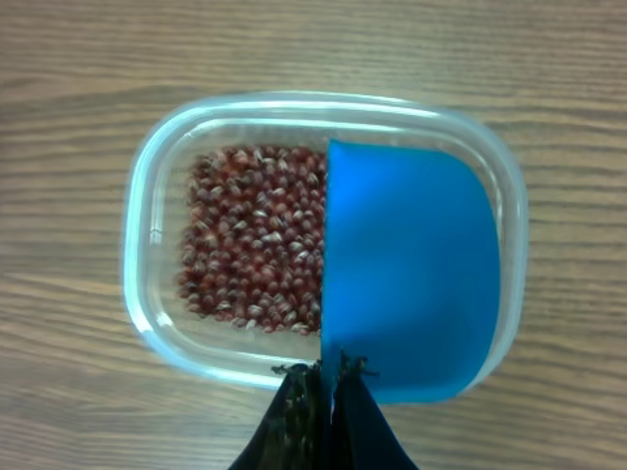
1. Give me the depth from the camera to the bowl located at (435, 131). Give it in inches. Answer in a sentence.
It's about 6.5 inches away.
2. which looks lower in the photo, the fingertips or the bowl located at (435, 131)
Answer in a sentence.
The fingertips are lower in the photo.
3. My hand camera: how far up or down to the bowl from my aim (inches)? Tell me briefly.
1.5 inches up relative to the gripper axis.
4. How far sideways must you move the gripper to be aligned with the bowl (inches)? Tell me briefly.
Estimate: 1.5 inches to the right.
